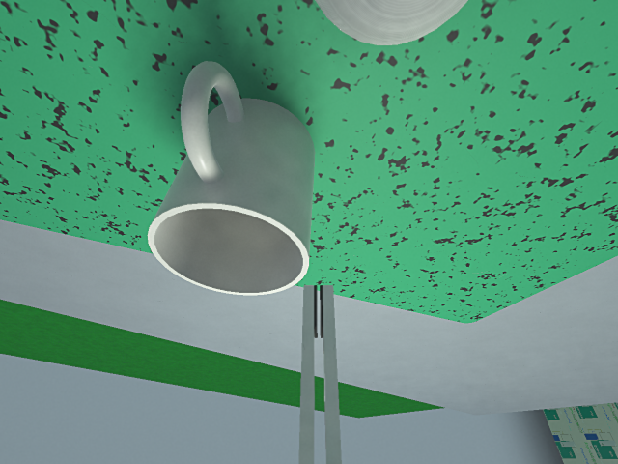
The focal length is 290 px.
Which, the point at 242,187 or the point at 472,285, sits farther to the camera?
the point at 472,285

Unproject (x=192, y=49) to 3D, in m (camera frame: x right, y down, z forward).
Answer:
(-0.063, -0.099, 0.159)

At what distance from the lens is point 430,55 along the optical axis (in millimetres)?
156

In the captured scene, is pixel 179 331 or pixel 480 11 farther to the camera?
pixel 179 331

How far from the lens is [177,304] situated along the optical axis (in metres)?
0.419

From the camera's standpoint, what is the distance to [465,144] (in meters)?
0.196

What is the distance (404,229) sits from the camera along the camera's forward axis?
0.872 feet

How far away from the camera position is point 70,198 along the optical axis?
25.5 centimetres

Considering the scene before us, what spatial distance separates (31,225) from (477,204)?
1.355ft

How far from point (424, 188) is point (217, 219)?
0.516ft

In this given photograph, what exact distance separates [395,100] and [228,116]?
9.8 cm

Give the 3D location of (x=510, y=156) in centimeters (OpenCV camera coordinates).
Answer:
(13.8, -5.2, 20.1)

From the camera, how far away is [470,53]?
6.06 inches

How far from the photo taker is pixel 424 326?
1.436 feet

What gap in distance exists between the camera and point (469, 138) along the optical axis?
0.192m

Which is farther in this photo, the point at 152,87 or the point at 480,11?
the point at 152,87

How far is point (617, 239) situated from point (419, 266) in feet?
0.553

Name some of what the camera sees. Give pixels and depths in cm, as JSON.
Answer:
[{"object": "mug", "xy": [245, 183], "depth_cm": 13.2}]
